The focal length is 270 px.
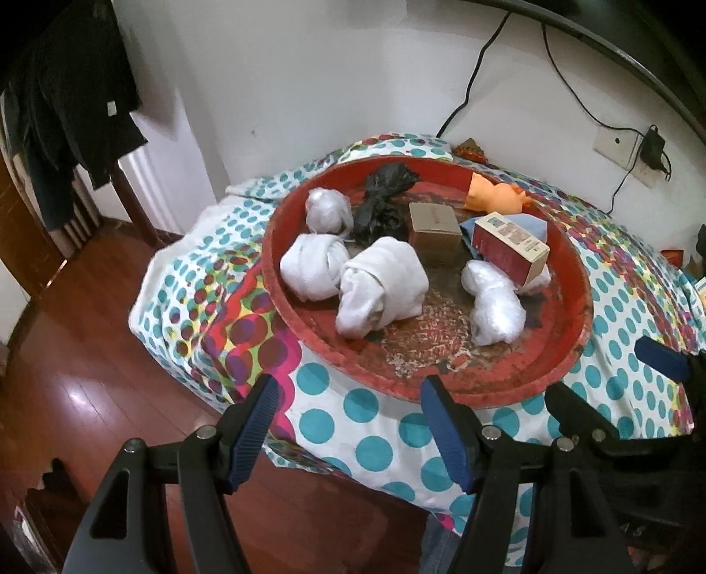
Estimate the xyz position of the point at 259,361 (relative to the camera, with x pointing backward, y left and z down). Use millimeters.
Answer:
(-200, 69, 44)

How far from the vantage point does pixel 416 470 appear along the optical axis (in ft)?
0.49

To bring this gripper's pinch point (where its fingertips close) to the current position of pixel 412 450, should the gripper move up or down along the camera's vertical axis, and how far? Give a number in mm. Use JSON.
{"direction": "down", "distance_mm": 62}

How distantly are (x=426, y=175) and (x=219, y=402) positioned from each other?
0.50 metres

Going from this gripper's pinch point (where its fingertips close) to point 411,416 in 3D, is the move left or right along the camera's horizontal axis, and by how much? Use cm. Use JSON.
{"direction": "right", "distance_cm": 4.3}

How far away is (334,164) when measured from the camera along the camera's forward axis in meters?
0.42

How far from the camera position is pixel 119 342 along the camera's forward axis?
2.943ft

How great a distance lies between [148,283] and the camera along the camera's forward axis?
0.43 metres

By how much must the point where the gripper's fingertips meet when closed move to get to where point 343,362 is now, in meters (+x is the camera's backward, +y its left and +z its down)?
(-0.025, 0.003, -0.001)

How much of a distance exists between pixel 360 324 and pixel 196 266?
366 millimetres

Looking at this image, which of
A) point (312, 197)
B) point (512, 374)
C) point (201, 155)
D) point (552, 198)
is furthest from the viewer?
point (201, 155)

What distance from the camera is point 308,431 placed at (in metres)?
0.17

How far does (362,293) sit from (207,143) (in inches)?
31.27

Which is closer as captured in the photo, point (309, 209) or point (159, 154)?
point (309, 209)

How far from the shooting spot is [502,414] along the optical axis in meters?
0.17

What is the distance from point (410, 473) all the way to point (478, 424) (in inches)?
3.98

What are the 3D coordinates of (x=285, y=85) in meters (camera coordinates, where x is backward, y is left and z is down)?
(-0.430, 0.137, -0.472)

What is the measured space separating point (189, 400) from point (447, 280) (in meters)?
0.90

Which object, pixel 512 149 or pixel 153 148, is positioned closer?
pixel 512 149

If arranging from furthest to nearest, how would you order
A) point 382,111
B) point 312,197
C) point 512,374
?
point 382,111
point 312,197
point 512,374

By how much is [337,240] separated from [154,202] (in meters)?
1.30

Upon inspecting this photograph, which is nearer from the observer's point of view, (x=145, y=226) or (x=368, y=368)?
(x=368, y=368)

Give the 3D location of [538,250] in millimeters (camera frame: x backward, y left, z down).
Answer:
(-165, -143, -41)

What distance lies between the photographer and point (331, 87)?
1.348 feet

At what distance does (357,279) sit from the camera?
0.563 ft

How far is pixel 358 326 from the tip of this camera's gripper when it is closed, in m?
0.05

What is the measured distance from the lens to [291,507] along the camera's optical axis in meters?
0.59
